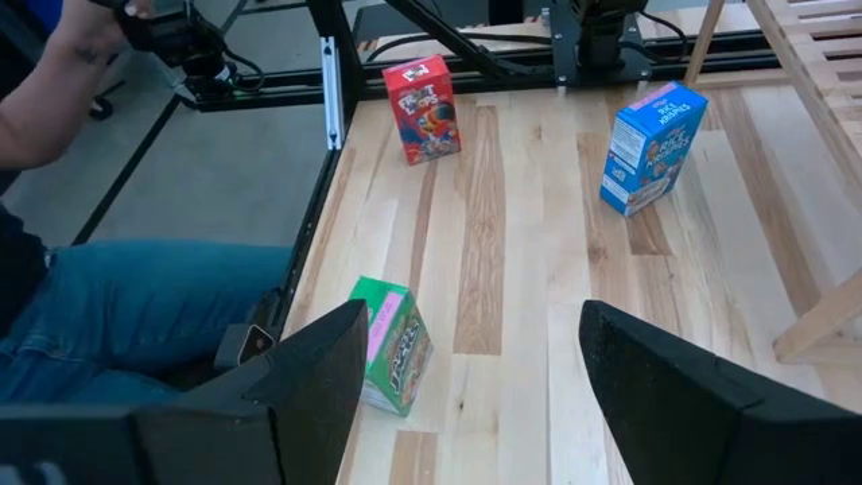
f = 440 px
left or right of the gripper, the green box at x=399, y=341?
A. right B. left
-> B. left
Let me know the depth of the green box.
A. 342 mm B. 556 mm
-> A. 342 mm
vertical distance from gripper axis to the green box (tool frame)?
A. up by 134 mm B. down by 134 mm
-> B. down by 134 mm
